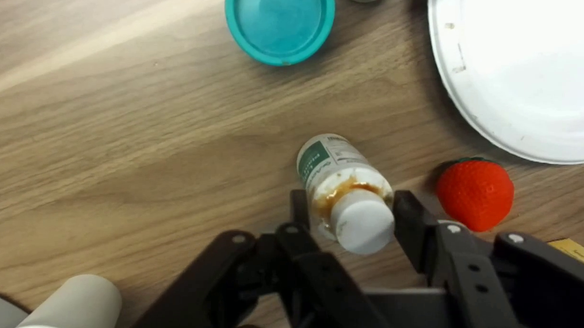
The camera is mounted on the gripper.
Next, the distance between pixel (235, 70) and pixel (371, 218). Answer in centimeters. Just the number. 13
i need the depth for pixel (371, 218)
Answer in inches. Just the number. 6
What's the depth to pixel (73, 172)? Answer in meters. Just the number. 0.23
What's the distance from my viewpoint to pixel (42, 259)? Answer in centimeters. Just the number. 25
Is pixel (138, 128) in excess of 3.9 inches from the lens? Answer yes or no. yes
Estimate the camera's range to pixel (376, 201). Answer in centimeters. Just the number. 15
